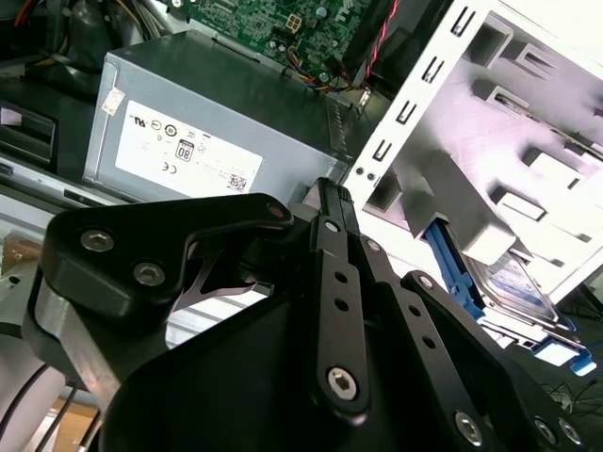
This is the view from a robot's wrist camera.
the point at (375, 177) z distance from camera (centimetres): 19.9
far object the point at (112, 53) vs the disk at pixel (513, 283): disk at pixel (513, 283)
the point at (118, 160) depth (from camera) (centimetres): 21.5
d_depth(the point at (532, 302), the point at (260, 336)) (centimetres): 23.0
